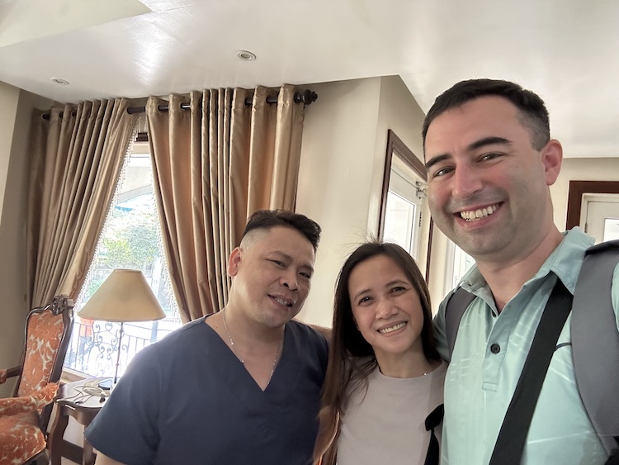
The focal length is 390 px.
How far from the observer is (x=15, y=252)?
2.98 metres

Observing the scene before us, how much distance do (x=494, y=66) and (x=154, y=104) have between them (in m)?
2.02

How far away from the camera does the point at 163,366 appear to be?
3.75ft

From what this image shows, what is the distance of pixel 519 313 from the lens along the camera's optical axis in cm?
76

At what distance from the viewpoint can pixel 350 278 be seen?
1241mm

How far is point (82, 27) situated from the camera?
1.87m

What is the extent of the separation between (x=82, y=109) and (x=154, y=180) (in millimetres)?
959

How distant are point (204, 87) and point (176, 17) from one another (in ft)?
2.41

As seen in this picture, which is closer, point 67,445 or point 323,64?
point 323,64

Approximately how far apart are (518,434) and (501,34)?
1492mm

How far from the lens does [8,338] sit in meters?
2.99

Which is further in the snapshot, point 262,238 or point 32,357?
point 32,357

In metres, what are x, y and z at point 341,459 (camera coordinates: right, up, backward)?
(0.09, -0.64, -1.12)

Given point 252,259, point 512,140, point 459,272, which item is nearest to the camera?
point 512,140

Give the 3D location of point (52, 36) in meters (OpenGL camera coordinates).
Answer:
(-1.30, 0.99, -1.99)

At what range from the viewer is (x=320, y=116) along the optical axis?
228cm

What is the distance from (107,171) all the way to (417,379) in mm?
2548

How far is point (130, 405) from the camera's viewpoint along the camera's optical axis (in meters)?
1.08

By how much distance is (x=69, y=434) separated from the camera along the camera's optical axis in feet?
9.22

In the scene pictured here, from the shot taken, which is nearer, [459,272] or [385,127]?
[385,127]

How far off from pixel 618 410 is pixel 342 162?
5.69ft

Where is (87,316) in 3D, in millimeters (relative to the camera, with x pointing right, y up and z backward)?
(-1206, -456, -2139)

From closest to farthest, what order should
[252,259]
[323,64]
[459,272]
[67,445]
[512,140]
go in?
[512,140], [252,259], [323,64], [67,445], [459,272]
